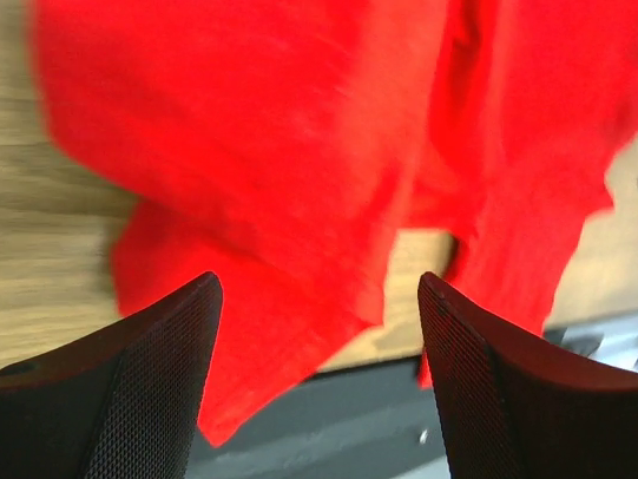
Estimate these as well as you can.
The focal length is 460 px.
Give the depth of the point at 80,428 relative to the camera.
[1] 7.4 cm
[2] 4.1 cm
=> 1
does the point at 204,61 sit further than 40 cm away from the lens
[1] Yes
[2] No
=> 2
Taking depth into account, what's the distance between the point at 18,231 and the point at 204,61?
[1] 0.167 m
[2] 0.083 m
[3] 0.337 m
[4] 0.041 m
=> 2
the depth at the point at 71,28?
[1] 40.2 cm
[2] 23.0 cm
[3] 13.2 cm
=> 3
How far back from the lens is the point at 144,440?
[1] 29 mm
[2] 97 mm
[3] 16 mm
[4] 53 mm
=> 2
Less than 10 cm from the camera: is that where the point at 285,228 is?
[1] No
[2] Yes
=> 1
